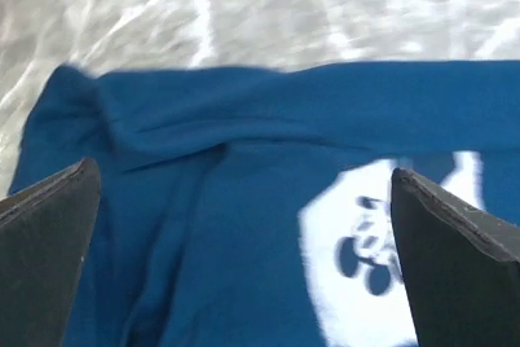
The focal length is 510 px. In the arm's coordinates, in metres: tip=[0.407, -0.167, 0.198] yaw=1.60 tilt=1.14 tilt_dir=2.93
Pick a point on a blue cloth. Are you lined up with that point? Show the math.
Blue cloth: pixel (241, 301)
Where the gripper would land if lowered vertically: (119, 195)
Offset right in the image ≈ 0.083 m
Offset up in the image ≈ -0.064 m
Image right, in the arm's axes = (cos(yaw), sin(yaw)) = (cos(1.60), sin(1.60)) = (-0.029, 1.000)
Image up, in the arm's axes = (-sin(yaw), cos(yaw)) = (-1.000, -0.029)
Move = offset right * image right + offset up * image up = 0.083 * (-0.029, 1.000) + (-0.064) * (-1.000, -0.029) = (0.062, 0.085) m
New position = tip + move = (0.407, -0.167) + (0.062, 0.085) = (0.469, -0.082) m
Distance to move = sqrt(0.062^2 + 0.085^2) = 0.105 m
Lined up (within 0.02 m)? 0.105 >= 0.02, so no
